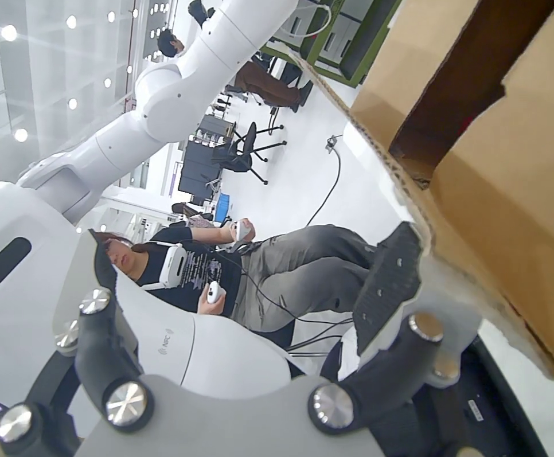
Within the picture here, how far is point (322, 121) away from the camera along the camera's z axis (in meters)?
2.329

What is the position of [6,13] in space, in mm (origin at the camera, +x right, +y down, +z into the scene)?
(-3385, -2716, 2675)

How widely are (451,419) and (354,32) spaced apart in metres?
2.132

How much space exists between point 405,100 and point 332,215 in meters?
1.620

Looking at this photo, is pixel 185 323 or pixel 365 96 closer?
pixel 365 96

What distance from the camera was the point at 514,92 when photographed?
147 mm

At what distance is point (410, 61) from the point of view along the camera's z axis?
23.4 cm

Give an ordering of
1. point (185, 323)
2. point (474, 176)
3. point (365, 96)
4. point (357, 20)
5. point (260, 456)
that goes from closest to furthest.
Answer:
point (260, 456)
point (474, 176)
point (365, 96)
point (185, 323)
point (357, 20)

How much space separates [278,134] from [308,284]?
9.169ft

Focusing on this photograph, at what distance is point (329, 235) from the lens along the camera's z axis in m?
0.999

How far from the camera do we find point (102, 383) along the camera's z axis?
0.195ft

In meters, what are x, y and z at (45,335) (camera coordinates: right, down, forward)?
(-0.263, 0.123, 0.276)

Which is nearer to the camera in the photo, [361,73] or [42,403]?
[42,403]

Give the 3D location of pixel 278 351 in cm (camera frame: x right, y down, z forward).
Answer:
(0.0, 23.3, 52.3)

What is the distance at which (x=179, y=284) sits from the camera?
0.982m

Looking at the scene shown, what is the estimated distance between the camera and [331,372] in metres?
0.855

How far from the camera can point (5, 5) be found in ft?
8.606

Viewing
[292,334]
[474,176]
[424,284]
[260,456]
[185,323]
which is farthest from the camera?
[292,334]

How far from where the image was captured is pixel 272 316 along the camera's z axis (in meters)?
0.986

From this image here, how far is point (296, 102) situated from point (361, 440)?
10.060ft

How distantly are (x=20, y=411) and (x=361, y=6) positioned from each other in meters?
2.167

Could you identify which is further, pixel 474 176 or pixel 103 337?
pixel 474 176

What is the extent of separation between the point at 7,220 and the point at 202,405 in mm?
385
